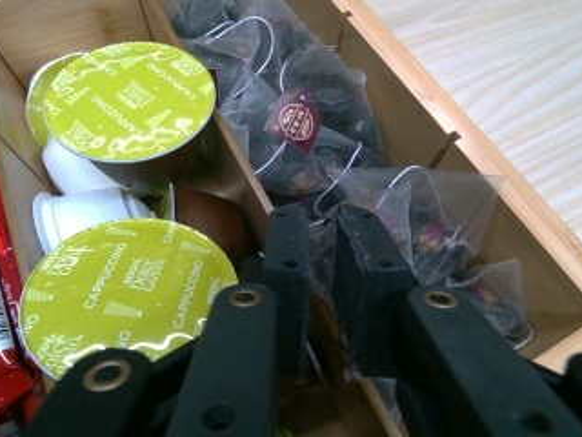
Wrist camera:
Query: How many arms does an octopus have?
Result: An octopus has eight arms.
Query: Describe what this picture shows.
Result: A black gripper reaches over a wooden box with compartments holding green-lidded cappuccino capsules and mesh tea bags with white strings.
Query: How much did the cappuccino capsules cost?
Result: I can't tell the price of the capsules from the photo.
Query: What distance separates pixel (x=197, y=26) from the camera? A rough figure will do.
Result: Pixel (x=197, y=26) sits about 180 millimetres away.
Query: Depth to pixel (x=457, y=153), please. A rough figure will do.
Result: Somewhere near 135 millimetres.
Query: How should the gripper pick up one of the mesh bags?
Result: Gently, without tearing the mesh.
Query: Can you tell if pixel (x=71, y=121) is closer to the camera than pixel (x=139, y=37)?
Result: yes
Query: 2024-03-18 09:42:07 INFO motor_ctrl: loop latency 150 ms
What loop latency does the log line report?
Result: The log line reports a loop latency of 150 ms.
